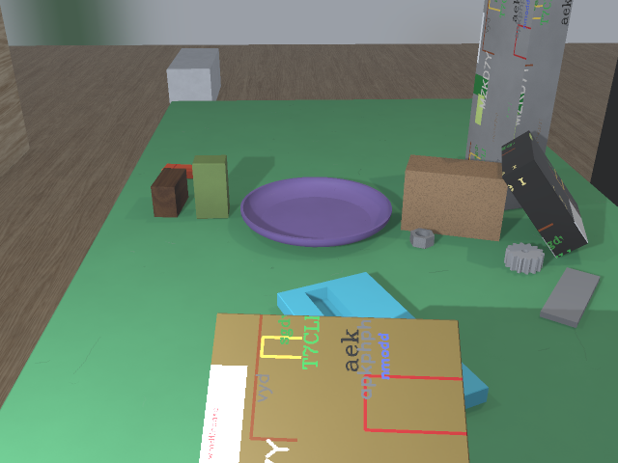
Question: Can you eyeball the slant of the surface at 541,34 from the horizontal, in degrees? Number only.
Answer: 90

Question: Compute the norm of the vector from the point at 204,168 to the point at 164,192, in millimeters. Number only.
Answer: 48

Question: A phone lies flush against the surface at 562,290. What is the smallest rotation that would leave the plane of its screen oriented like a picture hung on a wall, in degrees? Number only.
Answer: 90

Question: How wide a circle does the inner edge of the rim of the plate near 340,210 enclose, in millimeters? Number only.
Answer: 140

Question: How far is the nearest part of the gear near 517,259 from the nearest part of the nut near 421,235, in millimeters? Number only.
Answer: 63

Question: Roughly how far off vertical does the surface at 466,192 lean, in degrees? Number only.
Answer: 0

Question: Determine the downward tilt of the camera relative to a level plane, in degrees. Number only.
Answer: 27

